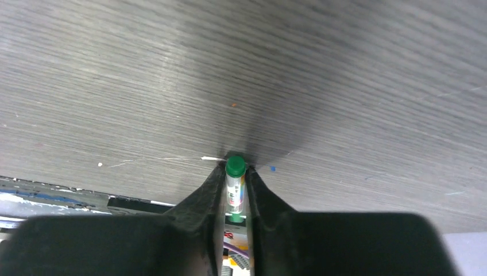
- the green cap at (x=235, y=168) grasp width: 1.0 centimeters.
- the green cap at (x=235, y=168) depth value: 12.9 centimeters.
